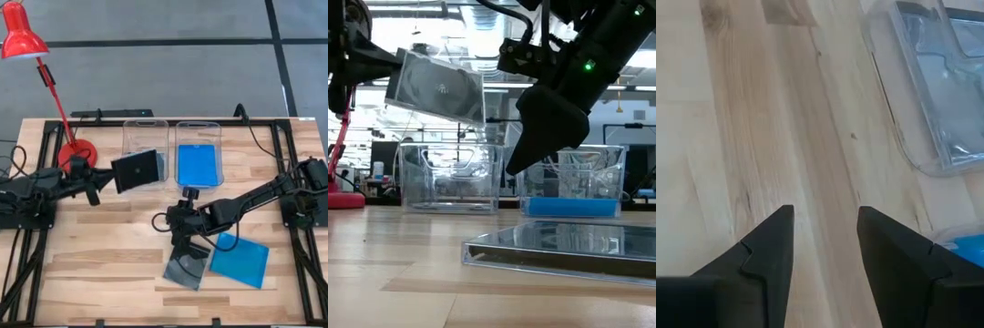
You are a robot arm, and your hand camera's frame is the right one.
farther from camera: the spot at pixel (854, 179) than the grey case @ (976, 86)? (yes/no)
no

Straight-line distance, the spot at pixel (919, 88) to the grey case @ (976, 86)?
About 69 mm.

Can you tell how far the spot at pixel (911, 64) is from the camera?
It's about 249 mm away.

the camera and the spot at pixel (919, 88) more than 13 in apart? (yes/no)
no

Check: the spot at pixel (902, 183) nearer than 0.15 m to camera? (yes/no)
no

